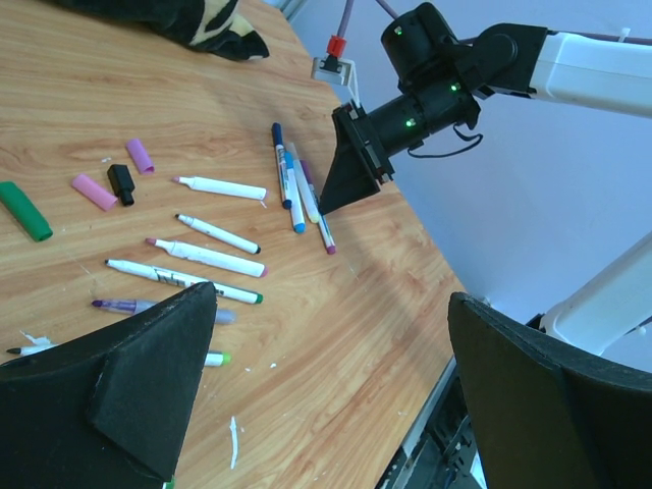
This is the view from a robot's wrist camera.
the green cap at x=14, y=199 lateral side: Left
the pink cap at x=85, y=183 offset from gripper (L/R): Left: 18.4 cm
